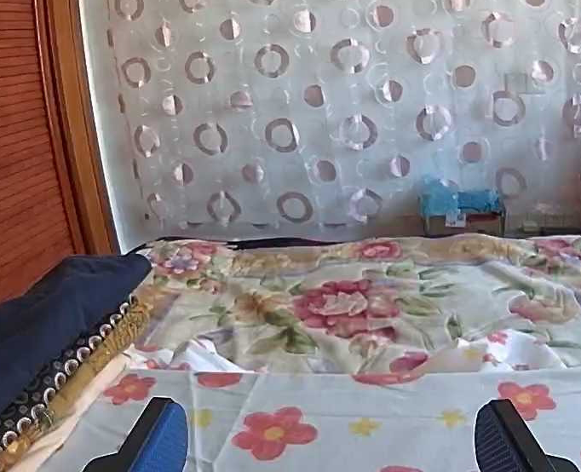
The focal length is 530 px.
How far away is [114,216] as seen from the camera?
2.41 m

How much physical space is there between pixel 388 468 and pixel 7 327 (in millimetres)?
354

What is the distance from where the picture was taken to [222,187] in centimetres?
222.8

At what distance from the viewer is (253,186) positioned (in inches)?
86.38

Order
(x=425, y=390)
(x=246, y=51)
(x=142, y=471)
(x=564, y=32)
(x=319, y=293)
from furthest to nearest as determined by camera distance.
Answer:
1. (x=246, y=51)
2. (x=564, y=32)
3. (x=319, y=293)
4. (x=425, y=390)
5. (x=142, y=471)

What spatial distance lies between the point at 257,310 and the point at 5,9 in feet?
3.21

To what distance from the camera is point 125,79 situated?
2.18 m

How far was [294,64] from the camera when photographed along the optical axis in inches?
78.90

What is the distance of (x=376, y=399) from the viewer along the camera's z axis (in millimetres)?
423

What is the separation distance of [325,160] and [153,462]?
2033mm

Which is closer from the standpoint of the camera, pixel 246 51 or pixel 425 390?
pixel 425 390

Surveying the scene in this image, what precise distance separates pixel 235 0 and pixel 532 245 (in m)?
1.46

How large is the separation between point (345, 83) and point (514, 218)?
0.84 m

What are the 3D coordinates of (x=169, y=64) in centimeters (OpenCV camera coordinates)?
(-51.7, -72.6, 211.6)

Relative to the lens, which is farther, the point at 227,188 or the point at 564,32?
the point at 227,188

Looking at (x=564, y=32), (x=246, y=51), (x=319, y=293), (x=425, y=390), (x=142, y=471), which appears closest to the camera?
(x=142, y=471)

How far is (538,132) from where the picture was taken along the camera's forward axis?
1.84m

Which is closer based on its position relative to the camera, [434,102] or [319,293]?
[319,293]

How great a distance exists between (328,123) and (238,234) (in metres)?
0.61

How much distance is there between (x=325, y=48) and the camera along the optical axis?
1.96 meters

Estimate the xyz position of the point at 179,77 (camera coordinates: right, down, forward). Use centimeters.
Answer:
(-47.1, -66.5, 212.5)

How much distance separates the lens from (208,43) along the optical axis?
2.05 m

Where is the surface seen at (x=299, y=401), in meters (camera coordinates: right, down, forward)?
(0.007, 0.140, 0.433)
